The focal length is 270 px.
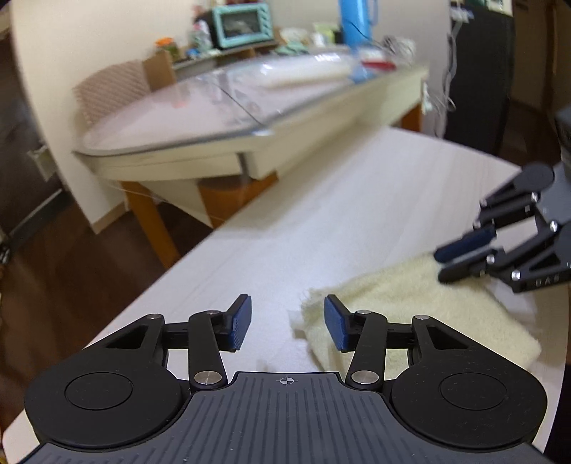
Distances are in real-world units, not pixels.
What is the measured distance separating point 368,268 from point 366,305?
0.05 m

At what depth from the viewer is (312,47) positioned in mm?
877

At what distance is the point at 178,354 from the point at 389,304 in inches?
6.86

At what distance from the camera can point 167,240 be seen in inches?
38.62

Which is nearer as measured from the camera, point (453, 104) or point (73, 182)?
point (453, 104)

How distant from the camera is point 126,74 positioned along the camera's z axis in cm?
109.5

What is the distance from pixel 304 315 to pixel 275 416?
0.16 meters

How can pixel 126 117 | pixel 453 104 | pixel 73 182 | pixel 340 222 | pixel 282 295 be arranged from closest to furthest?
pixel 282 295 → pixel 340 222 → pixel 126 117 → pixel 453 104 → pixel 73 182

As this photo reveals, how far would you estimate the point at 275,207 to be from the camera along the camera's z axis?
1.042 ft

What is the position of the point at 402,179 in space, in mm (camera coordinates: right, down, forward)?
(155, -75, 326)

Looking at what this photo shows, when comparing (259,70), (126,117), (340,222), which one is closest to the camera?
(340,222)

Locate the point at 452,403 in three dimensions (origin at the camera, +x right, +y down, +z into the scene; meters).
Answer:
(0.036, 0.036, 0.040)

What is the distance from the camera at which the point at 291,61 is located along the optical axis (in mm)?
429

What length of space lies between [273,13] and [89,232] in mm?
1975

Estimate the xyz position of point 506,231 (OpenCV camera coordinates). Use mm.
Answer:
(254, -6, 230)

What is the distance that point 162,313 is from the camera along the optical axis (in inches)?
8.85

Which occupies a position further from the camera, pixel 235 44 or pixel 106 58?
pixel 235 44

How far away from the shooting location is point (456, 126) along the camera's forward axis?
905mm

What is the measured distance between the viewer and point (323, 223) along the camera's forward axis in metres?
0.28

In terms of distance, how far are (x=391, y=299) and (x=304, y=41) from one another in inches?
45.68

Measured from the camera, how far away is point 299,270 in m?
0.24

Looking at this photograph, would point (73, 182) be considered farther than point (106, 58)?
Yes

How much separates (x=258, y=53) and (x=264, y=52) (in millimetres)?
45
